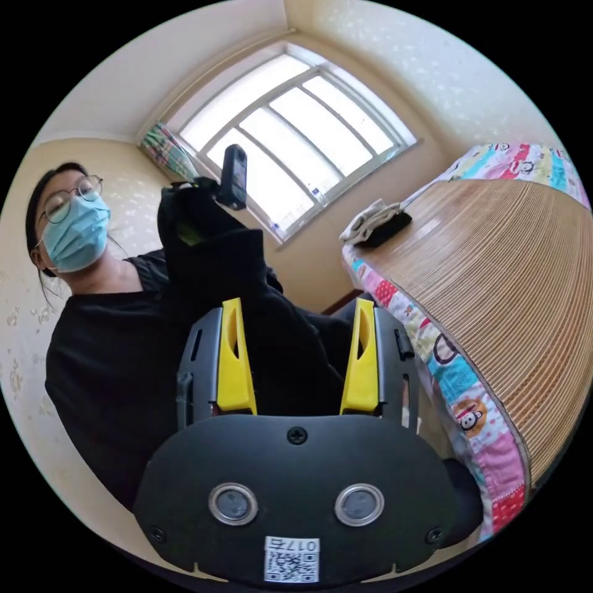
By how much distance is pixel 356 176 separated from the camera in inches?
57.74

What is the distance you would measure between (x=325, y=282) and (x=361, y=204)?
94.6 cm

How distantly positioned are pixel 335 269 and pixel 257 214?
110.2 centimetres

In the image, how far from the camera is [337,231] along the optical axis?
1.682 meters

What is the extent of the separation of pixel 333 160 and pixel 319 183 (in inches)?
12.46

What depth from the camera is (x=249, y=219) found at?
69.94 inches

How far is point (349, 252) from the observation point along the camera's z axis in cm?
112.3

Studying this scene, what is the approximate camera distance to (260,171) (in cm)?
161.9

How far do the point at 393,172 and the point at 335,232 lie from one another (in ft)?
3.007

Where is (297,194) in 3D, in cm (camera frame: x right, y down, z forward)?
(-0.4, -120.4, 171.0)

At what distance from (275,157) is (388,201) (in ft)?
4.359

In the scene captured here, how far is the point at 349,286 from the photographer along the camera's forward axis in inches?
76.22

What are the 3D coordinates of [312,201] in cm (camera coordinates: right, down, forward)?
(16.4, -110.7, 168.8)

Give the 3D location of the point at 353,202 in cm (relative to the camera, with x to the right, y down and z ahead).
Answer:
(55.9, -101.5, 152.1)

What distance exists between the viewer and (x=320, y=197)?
1640mm

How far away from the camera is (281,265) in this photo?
1.967m

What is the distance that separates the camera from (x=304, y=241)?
5.879 feet
